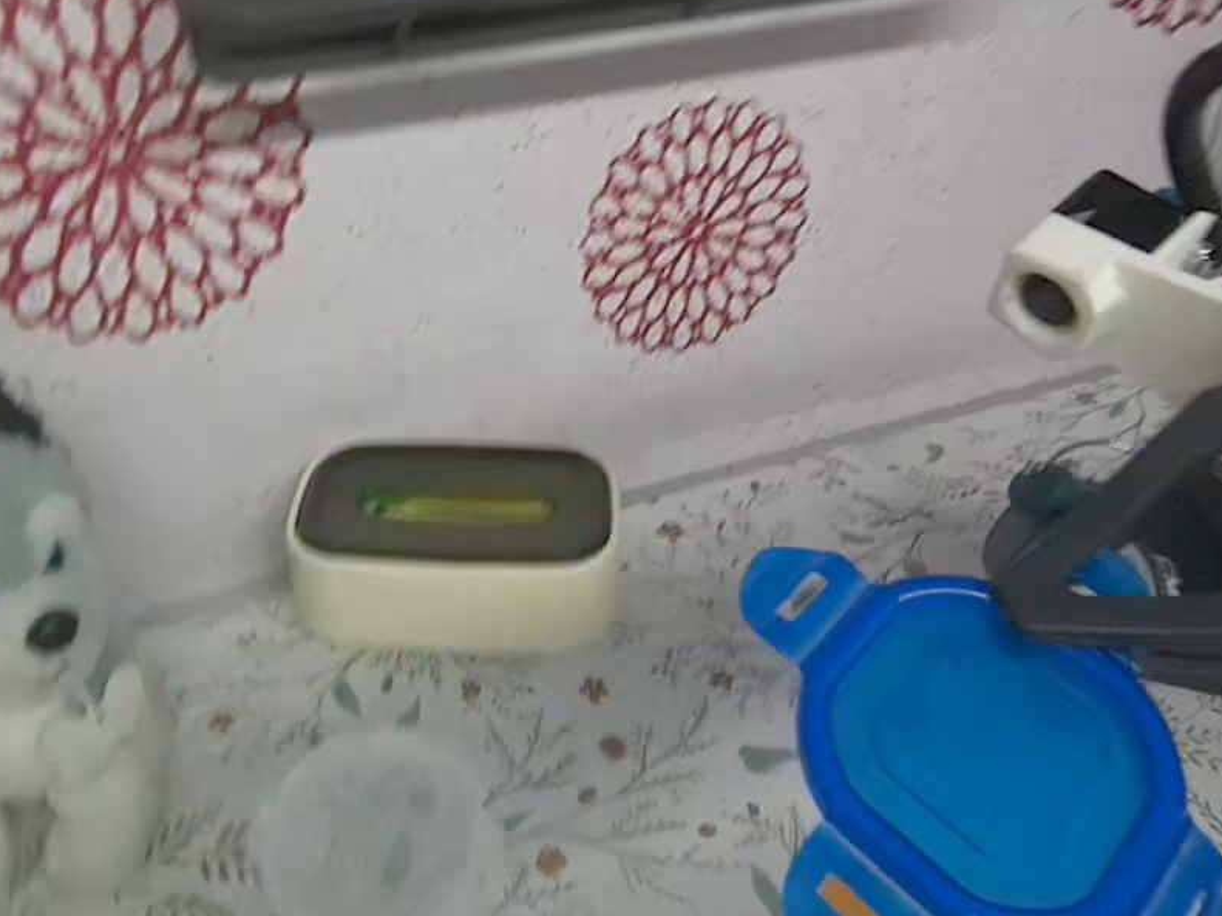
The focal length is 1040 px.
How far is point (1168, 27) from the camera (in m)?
0.74
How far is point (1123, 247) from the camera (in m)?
0.28
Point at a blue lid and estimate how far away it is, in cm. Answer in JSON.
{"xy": [991, 762], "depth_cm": 23.2}
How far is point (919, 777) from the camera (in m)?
0.24
